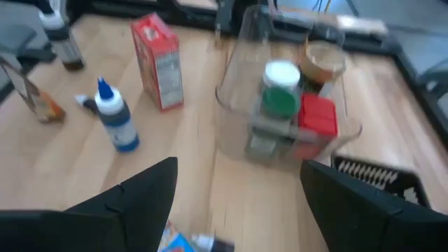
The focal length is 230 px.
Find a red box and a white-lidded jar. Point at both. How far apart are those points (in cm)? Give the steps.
Red box: at (318, 115), depth ≈ 28.2 cm
White-lidded jar: at (281, 73), depth ≈ 28.2 cm
Gap in the image plane ≈ 6.9 cm
Depth gap = 28.2 - 28.2 = 0.0 cm
Straight-line distance = √(gap in the image plane² + depth gap²) = √(6.9² + 0.0²) = 6.9 cm
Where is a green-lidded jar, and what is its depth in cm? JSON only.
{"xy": [279, 101], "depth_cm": 25.5}
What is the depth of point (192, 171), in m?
0.311
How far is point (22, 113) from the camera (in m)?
0.339
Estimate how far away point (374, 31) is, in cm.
57.0
